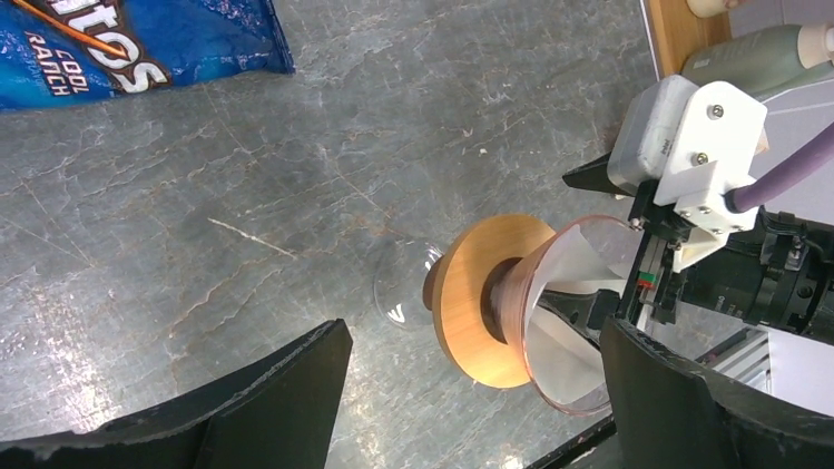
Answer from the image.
Figure out whether the blue chip bag at column 89, row 50 lies left or right of the hand.
Left
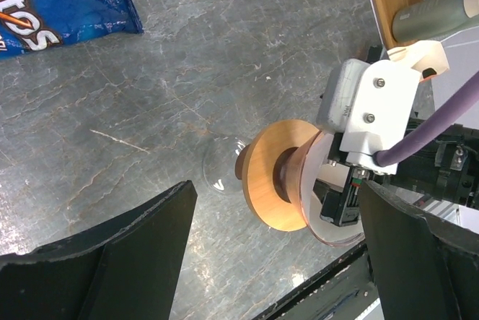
Figure out whether the blue chip bag at column 35, row 11 lies left or right of the hand.
Left
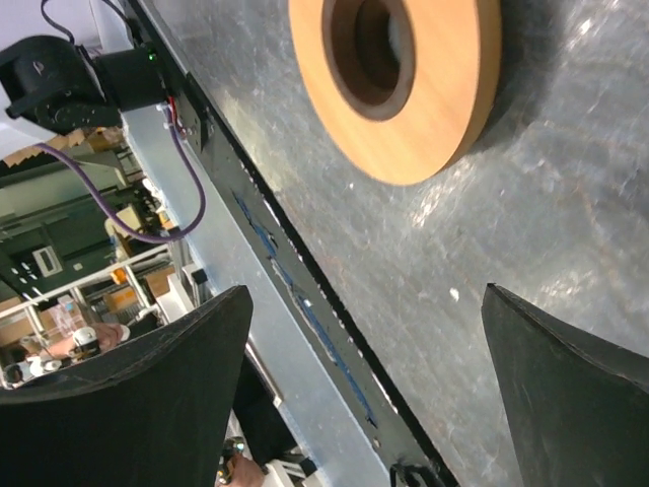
Figure out whether the disc at column 425, row 36 lies left or right of the hand.
Right
